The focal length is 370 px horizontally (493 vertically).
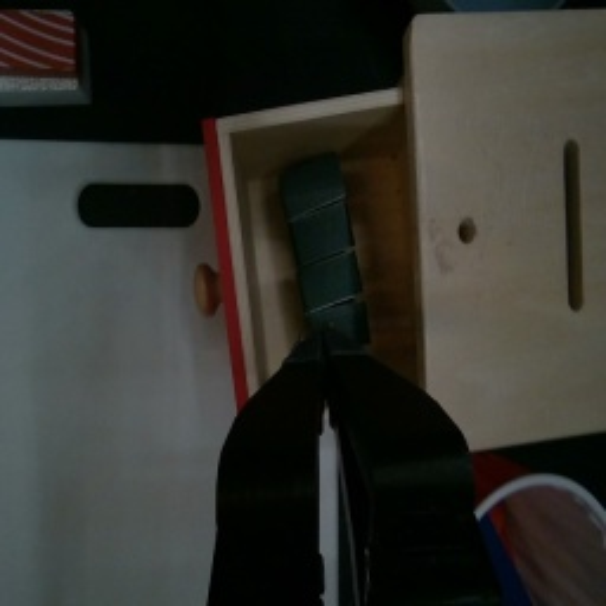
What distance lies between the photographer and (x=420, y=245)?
0.567ft

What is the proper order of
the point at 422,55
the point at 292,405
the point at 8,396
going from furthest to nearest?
the point at 8,396 → the point at 422,55 → the point at 292,405

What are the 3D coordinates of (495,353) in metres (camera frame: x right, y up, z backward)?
(0.092, -0.019, -0.178)

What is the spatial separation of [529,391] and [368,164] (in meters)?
0.153

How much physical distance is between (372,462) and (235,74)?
0.248 metres

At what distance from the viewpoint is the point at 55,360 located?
24.6 centimetres

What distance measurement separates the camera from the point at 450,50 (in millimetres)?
173

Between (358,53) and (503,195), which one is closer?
(503,195)

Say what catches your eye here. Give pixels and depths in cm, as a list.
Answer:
- tan wooden box (507,214): 17.7 cm
- drawer (391,261): 27.5 cm
- dark green sushi roll (325,226): 22.8 cm

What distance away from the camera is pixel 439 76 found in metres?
0.172

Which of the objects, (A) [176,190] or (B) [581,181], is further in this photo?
(A) [176,190]

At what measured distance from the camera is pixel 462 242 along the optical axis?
17.6cm

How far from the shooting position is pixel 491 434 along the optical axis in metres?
0.177

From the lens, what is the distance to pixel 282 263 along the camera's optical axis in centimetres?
26.5

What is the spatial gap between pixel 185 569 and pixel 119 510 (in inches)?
2.15

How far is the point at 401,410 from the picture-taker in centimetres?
8.4

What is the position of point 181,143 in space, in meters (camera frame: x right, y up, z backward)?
(-0.087, 0.083, -0.259)

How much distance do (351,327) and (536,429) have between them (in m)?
0.104
